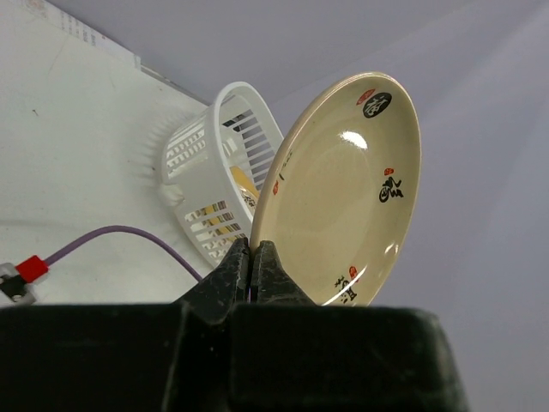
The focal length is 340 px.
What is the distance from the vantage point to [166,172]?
59.7cm

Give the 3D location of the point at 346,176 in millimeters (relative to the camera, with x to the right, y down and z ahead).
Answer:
(47, -20, 201)

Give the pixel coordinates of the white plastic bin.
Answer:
(196,145)

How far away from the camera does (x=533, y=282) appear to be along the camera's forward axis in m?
0.696

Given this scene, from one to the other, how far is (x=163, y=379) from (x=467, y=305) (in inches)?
34.40

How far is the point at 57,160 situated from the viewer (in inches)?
17.94

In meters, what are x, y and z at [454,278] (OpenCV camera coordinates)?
(0.428, 0.159, 0.767)

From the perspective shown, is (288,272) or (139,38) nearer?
(288,272)

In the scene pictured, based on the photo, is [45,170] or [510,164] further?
[510,164]

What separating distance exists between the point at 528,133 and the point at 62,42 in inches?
35.66

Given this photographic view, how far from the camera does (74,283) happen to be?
42.2 centimetres

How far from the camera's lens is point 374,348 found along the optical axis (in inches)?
1.26

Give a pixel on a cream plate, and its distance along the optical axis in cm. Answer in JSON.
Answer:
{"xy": [344, 192], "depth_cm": 20.5}

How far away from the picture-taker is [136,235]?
21.01 inches

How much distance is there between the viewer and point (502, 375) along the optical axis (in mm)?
726

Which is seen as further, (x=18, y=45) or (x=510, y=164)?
(x=510, y=164)

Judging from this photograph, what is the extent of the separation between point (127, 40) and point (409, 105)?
643mm

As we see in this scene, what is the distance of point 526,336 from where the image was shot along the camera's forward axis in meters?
0.702

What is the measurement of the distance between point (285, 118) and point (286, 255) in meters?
0.872
